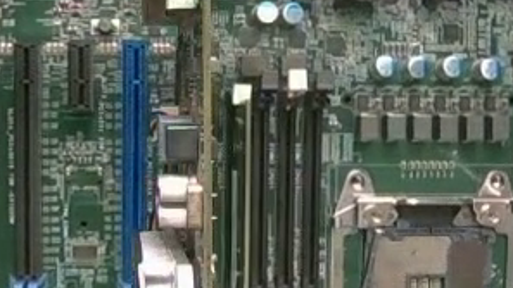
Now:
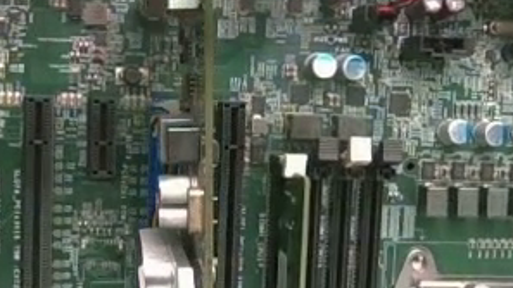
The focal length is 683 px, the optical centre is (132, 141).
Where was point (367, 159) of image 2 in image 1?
[303, 87]
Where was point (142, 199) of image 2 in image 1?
[117, 131]
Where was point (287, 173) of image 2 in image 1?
[236, 101]
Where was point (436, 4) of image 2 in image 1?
out of view
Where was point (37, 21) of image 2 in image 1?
out of view
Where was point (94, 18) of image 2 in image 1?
out of view
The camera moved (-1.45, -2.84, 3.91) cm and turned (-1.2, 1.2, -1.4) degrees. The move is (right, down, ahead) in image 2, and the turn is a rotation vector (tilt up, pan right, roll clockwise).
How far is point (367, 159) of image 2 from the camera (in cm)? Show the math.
Same point in image 1: (303, 87)
Lens distortion: small
With the camera's turn undone = (303, 87) rotated by (1.2, -1.2, 1.4) degrees = (290, 77)
Parallax in y = 77 − 159 = -82 px
Pixels from centre = 77 − 141 = -64 px
Depth = (focal length × move down − pixels from centre × move ahead) ÷ parallax = (683 × (-2.84) − (-64) × 3.91) ÷ (-82) = (-1939.72 − (-250.24)) ÷ (-82) = -1689.48 ÷ (-82) = 20.6 cm
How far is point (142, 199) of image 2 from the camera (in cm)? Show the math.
Same point in image 1: (117, 131)
Lens distortion: small
With the camera's turn undone = (117, 131) rotated by (1.2, -1.2, 1.4) degrees = (103, 116)
Parallax in y = 116 − 199 = -83 px
Pixels from centre = 116 − 141 = -25 px
Depth = (focal length × move down − pixels from centre × move ahead) ÷ parallax = (683 × (-2.84) − (-25) × 3.91) ÷ (-83) = (-1939.72 − (-97.75)) ÷ (-83) = -1841.97 ÷ (-83) = 22.2 cm
